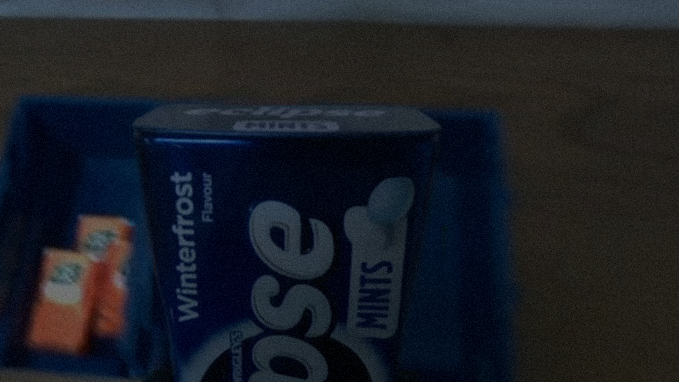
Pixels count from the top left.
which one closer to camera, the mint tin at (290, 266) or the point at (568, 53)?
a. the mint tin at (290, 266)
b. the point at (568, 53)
a.

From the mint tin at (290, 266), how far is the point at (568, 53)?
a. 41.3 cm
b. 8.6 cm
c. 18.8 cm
a.

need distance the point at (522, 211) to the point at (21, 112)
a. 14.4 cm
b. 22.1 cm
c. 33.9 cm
c.

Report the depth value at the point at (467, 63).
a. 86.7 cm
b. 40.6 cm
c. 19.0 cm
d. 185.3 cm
b.

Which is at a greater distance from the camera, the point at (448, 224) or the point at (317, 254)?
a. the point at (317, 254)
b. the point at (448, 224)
b.

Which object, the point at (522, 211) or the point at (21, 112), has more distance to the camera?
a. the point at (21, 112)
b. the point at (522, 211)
b.

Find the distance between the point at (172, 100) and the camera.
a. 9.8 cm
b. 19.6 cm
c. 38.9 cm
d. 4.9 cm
c.

